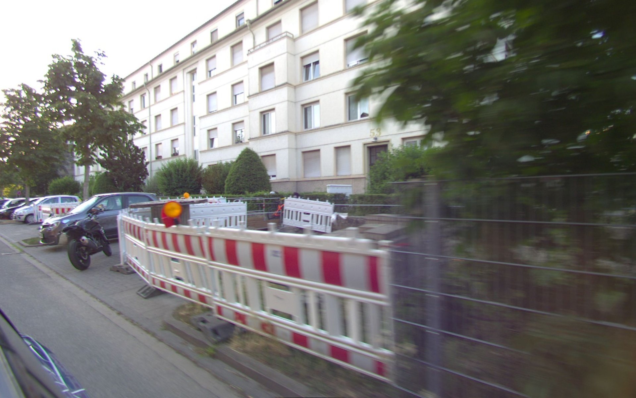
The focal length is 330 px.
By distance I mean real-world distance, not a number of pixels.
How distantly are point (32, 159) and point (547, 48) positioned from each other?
1018 inches

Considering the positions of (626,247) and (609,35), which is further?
(626,247)

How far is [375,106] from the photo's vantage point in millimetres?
1689

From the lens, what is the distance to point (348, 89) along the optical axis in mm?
1643

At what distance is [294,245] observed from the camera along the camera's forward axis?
8458 mm

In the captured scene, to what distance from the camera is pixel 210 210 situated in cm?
999

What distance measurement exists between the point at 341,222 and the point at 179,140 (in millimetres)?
26914

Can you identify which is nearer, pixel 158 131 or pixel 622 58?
pixel 622 58

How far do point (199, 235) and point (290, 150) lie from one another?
495 inches

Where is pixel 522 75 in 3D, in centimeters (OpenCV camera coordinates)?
(93, -53, 146)

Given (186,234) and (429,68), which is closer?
(429,68)

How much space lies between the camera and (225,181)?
17800 mm

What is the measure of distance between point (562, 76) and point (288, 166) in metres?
20.1

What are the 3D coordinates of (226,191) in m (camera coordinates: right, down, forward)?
(-4.69, -0.34, 17.81)

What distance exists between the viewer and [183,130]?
105 ft

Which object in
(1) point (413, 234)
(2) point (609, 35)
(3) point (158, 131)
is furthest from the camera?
(3) point (158, 131)

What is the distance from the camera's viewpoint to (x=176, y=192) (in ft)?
70.8

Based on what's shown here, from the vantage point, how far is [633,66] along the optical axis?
49.9 inches

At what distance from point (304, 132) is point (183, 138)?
53.1 feet

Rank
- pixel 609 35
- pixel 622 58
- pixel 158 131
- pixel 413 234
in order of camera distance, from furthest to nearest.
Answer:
pixel 158 131, pixel 413 234, pixel 609 35, pixel 622 58

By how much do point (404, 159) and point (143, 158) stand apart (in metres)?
31.3

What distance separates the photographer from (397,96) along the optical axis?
1911 mm

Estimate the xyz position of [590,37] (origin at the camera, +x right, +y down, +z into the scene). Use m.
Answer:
(1.15, -0.65, 1.37)
